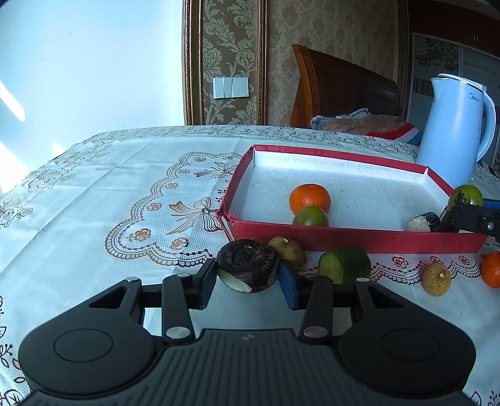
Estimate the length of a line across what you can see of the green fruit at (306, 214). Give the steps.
Physical size ~ 2.9 cm
Edge pixels: (295, 214), (327, 216)
Size in the image = sqrt((327 - 295)**2 + (216 - 214)**2) = 32 px
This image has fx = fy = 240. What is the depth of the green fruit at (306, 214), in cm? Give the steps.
Distance from the camera = focal length * physical size / size in the image = 240 * 2.9 / 32 = 21.8 cm
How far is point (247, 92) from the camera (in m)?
0.955
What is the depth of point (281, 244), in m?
0.179
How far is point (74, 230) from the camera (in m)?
0.218
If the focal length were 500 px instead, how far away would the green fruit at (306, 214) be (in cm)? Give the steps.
Distance from the camera = focal length * physical size / size in the image = 500 * 2.9 / 32 = 45.3 cm
